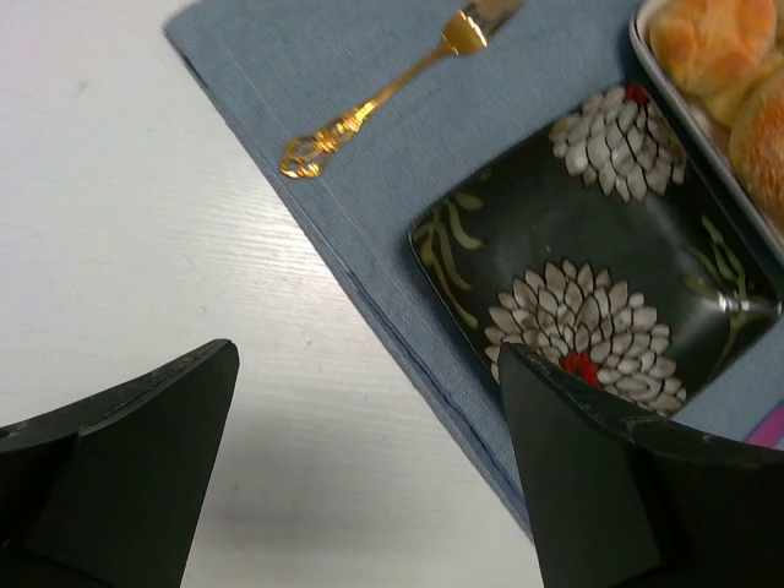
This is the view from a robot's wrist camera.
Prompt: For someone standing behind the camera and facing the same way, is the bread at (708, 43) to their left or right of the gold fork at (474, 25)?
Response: Right.

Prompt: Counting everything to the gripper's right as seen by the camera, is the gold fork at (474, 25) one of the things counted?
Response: Yes.

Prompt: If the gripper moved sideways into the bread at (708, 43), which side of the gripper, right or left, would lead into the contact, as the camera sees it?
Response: Right.

